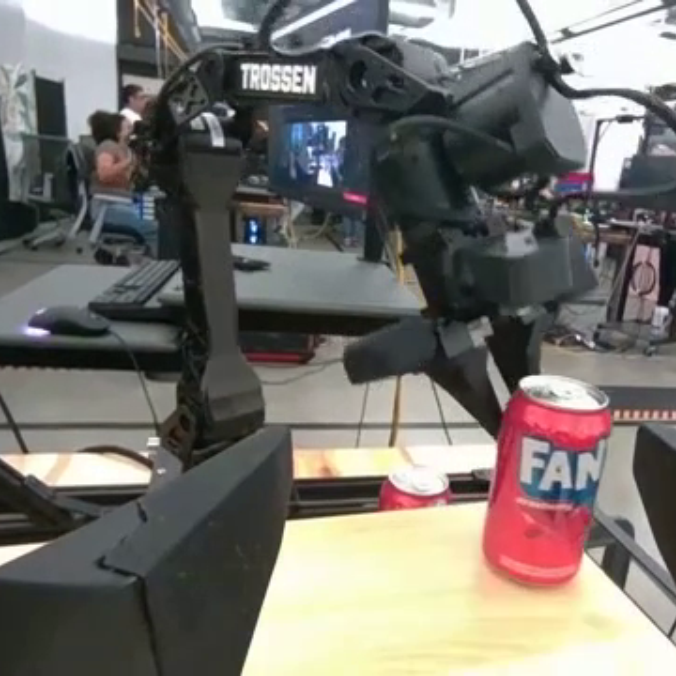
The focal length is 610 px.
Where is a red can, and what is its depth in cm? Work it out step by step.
Position in the image: (554, 432)
Endpoints: (523, 580), (566, 378)
Size in the image = √((566 − 523)² + (580 − 378)²) = 207 px
True size ≈ 13.2 cm
Distance = focal length × true size ÷ size in the image = 610 × 13.2 ÷ 207 = 38.9 cm
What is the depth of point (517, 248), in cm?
36.1
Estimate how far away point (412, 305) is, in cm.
110.2
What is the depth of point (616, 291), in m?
4.67
